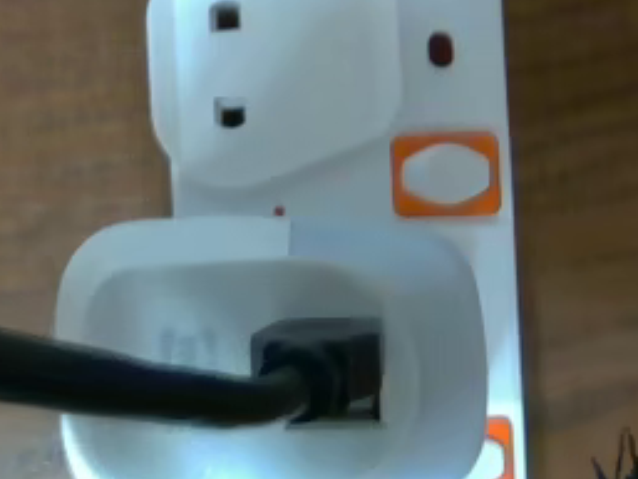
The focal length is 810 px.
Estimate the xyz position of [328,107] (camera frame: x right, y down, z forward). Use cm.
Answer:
(0.1, -2.4, 15.3)

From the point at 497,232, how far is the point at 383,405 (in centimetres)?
5.2

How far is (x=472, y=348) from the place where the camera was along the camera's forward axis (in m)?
0.127

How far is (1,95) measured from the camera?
0.610 feet

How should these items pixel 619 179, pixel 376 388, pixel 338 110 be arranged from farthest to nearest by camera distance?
pixel 619 179
pixel 338 110
pixel 376 388

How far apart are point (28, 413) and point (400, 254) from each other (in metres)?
0.106

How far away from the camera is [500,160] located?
6.34 inches

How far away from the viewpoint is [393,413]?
0.404 ft

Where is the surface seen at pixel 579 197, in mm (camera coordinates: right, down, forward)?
(55, -9, 184)

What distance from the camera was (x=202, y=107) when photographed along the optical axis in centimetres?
15.3

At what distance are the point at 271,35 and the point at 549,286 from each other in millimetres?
82

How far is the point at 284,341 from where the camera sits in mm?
116

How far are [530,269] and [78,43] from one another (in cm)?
11.5

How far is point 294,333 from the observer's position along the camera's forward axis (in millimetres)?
118

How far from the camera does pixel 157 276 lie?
0.123m

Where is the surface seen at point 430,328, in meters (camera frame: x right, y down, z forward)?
(0.016, 0.013, 0.124)

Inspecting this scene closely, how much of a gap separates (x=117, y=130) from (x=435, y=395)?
0.102 metres

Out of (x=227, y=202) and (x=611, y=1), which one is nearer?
(x=227, y=202)

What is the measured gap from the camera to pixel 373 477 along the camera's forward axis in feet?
0.403

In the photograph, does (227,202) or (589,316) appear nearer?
(227,202)

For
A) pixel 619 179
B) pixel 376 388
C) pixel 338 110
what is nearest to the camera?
pixel 376 388

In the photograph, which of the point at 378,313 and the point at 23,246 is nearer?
the point at 378,313

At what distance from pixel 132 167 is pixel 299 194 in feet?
0.169
